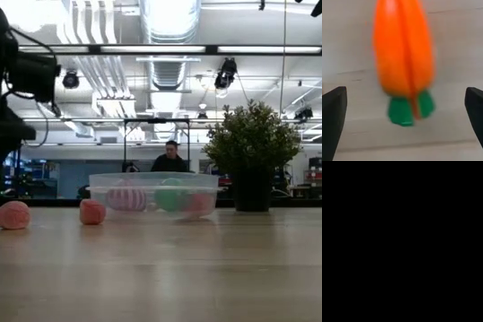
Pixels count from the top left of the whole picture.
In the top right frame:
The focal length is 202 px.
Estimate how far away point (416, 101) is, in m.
0.135
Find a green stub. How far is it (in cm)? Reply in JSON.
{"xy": [400, 112], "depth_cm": 13.9}
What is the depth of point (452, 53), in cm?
15.4
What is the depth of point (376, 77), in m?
0.165
